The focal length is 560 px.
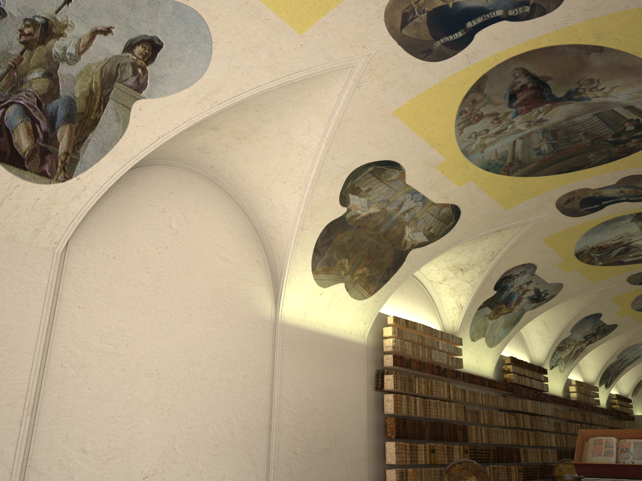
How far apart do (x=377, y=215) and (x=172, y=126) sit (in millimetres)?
5182

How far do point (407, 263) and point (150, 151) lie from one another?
7.43m

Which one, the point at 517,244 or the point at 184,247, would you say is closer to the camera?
the point at 184,247

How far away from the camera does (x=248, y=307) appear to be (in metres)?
11.0

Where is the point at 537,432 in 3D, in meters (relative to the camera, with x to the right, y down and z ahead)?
(7.94, 6.63, 20.37)

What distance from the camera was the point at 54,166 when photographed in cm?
778

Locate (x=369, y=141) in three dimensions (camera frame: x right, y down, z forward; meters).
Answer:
(0.90, -2.05, 10.31)

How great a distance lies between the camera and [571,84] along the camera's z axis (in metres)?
9.43

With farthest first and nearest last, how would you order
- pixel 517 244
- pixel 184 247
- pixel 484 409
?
1. pixel 484 409
2. pixel 517 244
3. pixel 184 247

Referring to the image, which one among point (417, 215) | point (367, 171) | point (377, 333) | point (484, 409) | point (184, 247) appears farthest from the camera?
point (484, 409)

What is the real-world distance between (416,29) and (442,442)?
1194 cm

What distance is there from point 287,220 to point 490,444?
1177cm

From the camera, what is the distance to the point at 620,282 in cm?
1976

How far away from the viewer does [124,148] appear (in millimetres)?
8257

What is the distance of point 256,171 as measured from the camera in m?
10.7

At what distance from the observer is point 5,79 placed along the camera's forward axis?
6933 millimetres

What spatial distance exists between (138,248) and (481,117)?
21.6 ft

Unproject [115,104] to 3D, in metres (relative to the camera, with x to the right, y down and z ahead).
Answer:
(-2.89, -2.07, 7.82)

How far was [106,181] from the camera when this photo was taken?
8324mm

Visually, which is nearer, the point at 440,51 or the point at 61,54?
the point at 61,54

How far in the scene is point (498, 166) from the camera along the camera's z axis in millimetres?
11902

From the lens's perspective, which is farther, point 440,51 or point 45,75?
point 440,51

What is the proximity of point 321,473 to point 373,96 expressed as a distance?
7619mm
